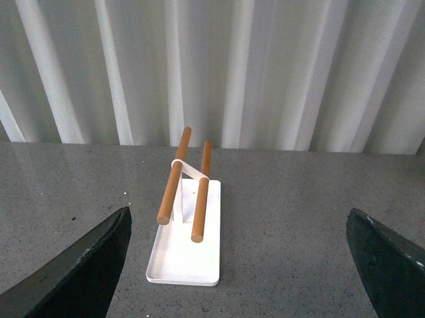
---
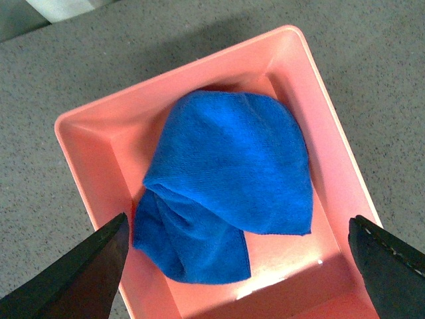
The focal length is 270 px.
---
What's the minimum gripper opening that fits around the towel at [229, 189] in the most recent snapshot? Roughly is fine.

0.19 m

